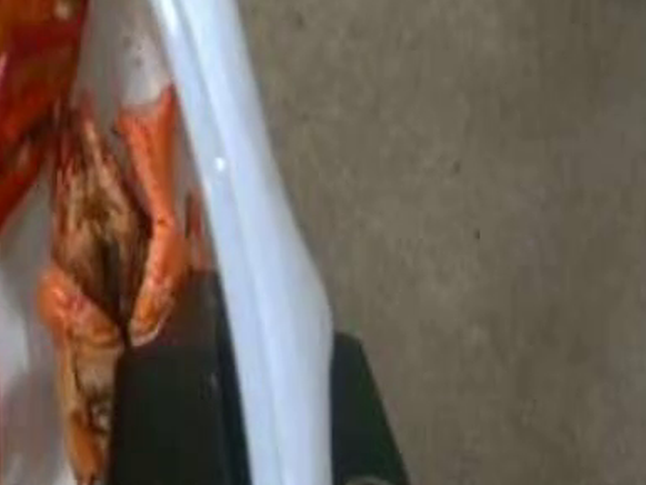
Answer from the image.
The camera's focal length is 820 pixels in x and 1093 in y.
What's the z-distance of pixel (x=338, y=173) from the camera, in centimetres? Just the number. -> 73
depth of pixel (x=537, y=182)
Report lengths in centimetres. Just the number. -> 69
Work out how far pixel (x=628, y=163) is from the camera's viewpoint. Report lengths in centimetres. Just the number. -> 67
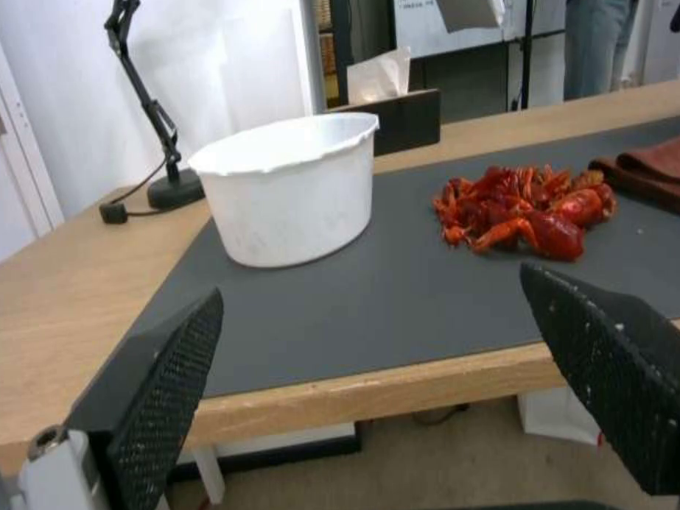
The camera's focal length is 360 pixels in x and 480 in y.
What's the z-distance of pixel (x=414, y=302) from the camera, in centimetres? Just the number. -> 30
depth of pixel (x=66, y=76)
Report lengths in centimetres. Just the number. -> 81
Work out how far pixel (x=633, y=260) is from the camera's viewpoint. Report lengths in centimetres. Just the number. -> 31
